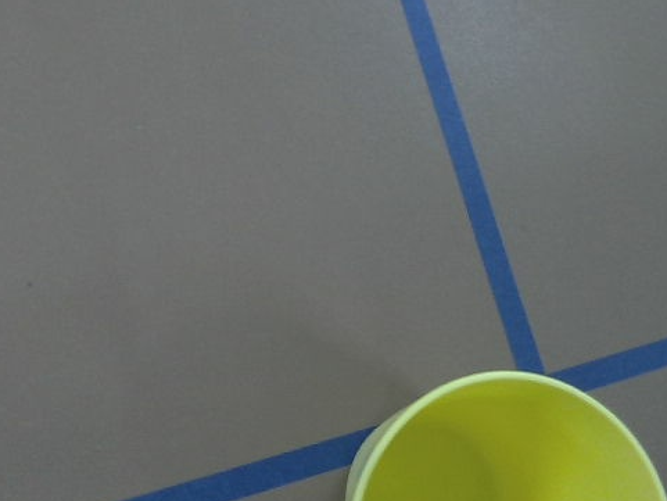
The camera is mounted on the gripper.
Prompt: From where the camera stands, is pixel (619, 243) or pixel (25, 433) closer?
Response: Pixel (25, 433).

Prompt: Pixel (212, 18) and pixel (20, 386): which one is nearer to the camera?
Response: Pixel (20, 386).

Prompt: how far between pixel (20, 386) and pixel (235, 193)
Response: About 9.6 cm.

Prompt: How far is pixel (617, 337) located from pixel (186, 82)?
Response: About 19.0 cm.

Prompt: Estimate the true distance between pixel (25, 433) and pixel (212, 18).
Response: About 16.4 cm.

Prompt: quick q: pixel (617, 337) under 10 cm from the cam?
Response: No.

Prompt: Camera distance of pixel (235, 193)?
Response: About 23.9 cm.

